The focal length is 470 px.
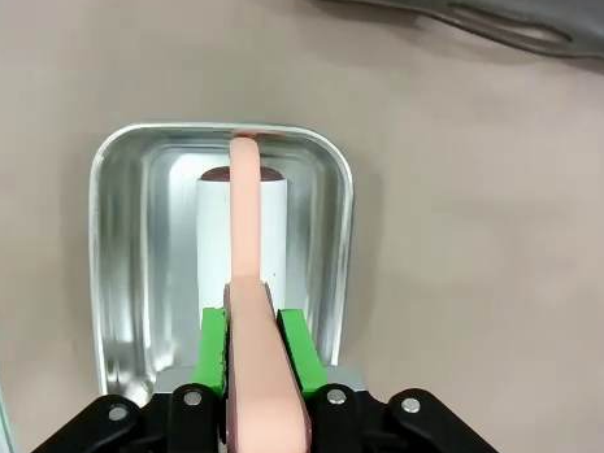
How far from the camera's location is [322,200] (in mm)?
265

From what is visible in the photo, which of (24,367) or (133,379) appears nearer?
(133,379)

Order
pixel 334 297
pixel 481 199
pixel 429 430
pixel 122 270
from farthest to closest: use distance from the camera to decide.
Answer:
pixel 481 199, pixel 122 270, pixel 334 297, pixel 429 430

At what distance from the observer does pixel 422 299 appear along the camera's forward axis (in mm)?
287

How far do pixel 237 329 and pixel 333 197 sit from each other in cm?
12.6

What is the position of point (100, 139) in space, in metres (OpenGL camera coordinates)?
(-0.122, 0.053, -0.266)

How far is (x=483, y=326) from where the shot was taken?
0.956 ft

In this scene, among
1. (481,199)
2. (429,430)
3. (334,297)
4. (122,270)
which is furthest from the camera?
(481,199)

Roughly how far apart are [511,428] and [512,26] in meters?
0.279

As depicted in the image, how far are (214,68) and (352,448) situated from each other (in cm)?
22.8

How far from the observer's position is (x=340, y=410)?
100mm

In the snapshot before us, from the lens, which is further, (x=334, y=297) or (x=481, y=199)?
(x=481, y=199)

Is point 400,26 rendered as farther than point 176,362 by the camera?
No

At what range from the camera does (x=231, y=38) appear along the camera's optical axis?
25.7 cm

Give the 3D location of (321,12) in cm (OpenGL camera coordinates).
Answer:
(1.3, 12.4, -25.5)

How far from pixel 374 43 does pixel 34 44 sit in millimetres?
214

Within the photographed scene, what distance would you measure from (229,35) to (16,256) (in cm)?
20.2

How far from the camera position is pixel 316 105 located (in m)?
0.265

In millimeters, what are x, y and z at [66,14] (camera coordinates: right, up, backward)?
(-146, 134, -250)

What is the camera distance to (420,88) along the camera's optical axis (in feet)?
0.864

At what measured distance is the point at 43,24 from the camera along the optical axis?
250 mm

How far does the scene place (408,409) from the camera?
10.1 cm
